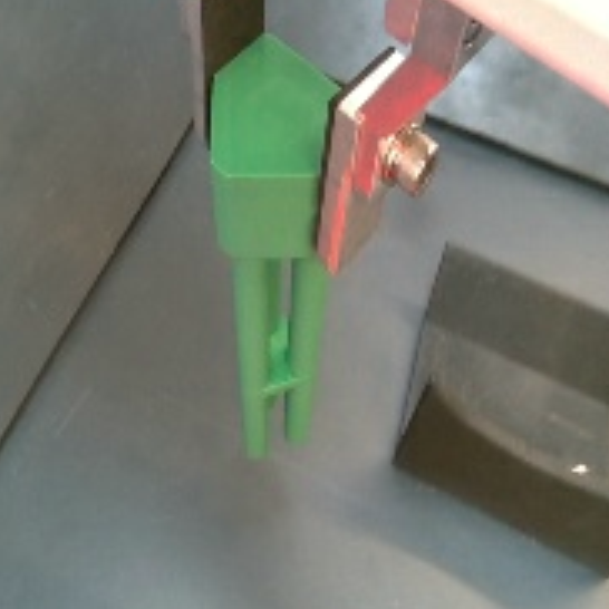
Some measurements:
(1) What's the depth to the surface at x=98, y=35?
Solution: The camera is 34.8 cm from the surface at x=98, y=35.
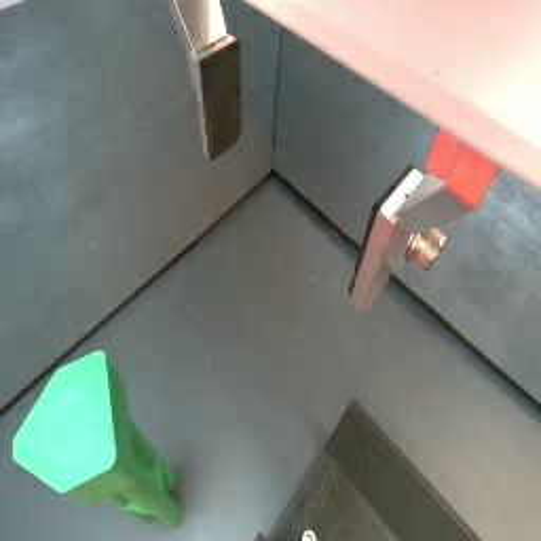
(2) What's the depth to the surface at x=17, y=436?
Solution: The camera is 12.9 cm from the surface at x=17, y=436.
